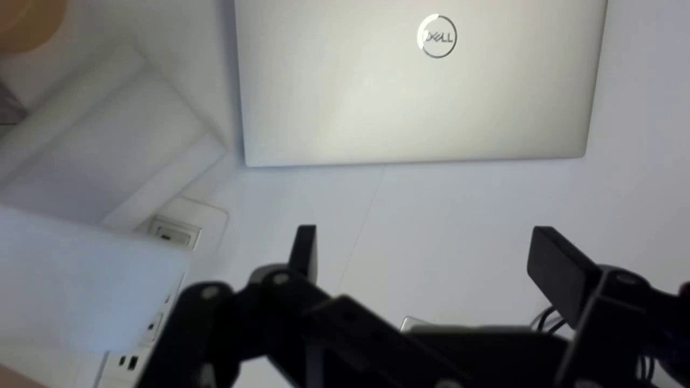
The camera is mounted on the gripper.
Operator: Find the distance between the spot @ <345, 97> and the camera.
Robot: 352 mm
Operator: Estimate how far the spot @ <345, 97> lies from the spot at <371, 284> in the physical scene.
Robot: 182 mm
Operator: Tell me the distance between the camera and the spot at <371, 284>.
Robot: 391 mm
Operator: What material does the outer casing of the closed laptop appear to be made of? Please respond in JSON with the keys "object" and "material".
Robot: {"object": "laptop casing", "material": "metal"}
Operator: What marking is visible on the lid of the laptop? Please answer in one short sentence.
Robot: The laptop's lid bears a circular Dell logo.
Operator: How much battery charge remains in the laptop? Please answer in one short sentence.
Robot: The remaining battery charge of the laptop cannot be determined from the photo.
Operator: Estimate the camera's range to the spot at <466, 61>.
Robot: 368 mm
